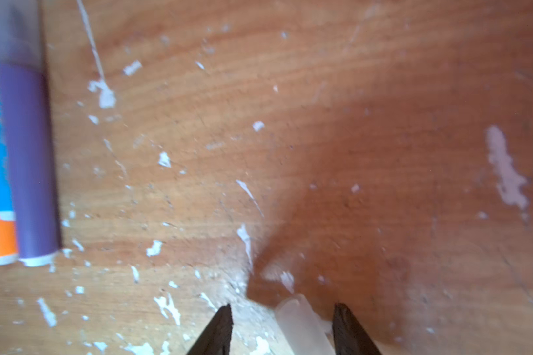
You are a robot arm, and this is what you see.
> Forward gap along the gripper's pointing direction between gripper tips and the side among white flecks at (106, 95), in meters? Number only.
0.058
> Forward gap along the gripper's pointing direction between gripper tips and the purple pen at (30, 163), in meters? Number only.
0.051
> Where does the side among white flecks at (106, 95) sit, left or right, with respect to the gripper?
left
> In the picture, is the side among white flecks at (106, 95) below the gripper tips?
no
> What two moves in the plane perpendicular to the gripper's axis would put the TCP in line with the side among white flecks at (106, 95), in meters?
0.087 left, 0.077 up
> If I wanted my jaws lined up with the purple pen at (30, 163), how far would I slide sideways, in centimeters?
13.3 left
